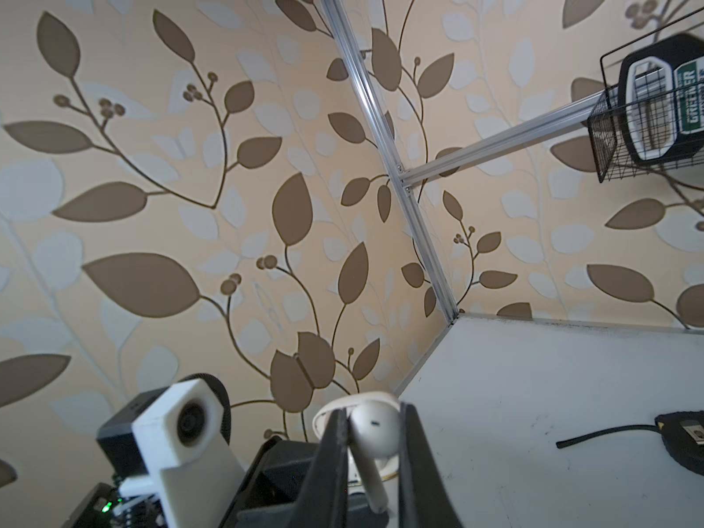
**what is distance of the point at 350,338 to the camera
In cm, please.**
73.0 centimetres

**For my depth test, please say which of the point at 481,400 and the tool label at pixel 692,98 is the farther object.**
The point at 481,400

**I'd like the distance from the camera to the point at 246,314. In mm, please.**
591 millimetres

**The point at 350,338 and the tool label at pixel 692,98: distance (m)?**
0.666 metres

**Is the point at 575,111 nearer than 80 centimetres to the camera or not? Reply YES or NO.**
YES

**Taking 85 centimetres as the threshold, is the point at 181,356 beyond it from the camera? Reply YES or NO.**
NO

